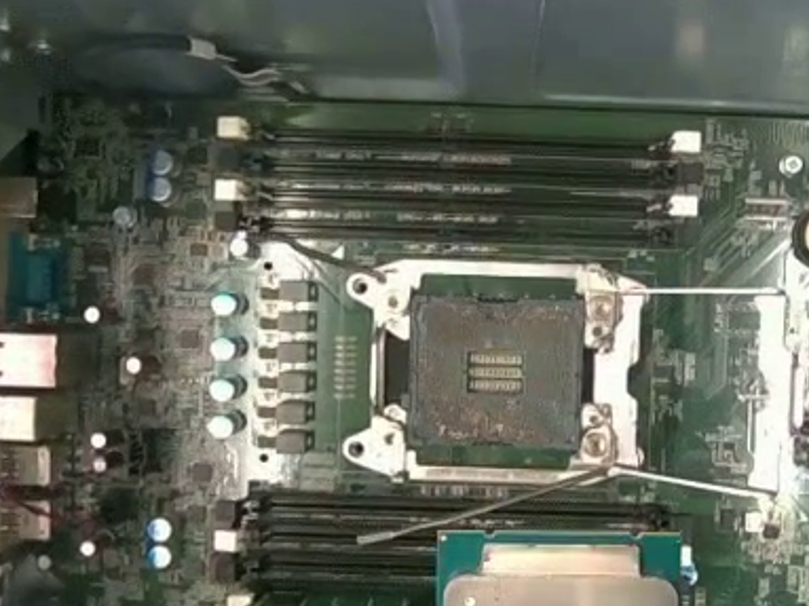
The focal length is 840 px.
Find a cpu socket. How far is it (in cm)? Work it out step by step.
Location: (499, 360)
Endpoints: (372, 368), (625, 376)
Apparent span = sqrt((625 - 372)^2 + (376 - 368)^2) = 253 px
Real span: about 8.6 cm
Depth = focal length * real span / apparent span = 840 * 8.6 / 253 = 28.6 cm
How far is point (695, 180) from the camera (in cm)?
27.6
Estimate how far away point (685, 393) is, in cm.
29.2
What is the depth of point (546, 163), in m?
0.287
